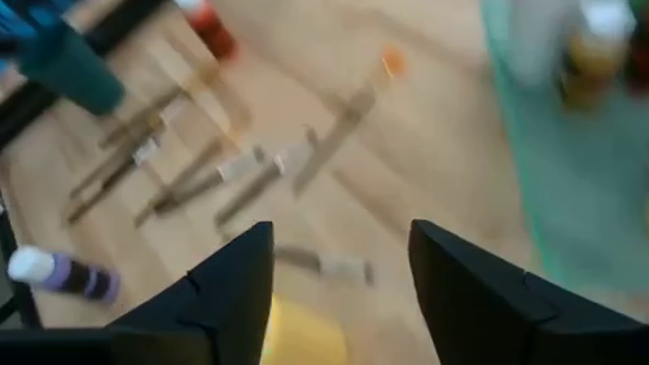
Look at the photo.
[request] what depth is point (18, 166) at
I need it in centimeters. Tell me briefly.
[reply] Roughly 56.1 cm from the viewpoint.
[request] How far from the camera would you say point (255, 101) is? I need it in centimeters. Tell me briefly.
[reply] Approximately 47.5 cm.
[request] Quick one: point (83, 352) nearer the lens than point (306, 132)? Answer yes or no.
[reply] yes
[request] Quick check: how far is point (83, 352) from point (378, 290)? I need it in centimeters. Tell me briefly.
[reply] Best guess: 32.2 cm.
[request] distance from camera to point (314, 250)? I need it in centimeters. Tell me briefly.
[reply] Somewhere near 37.2 cm.
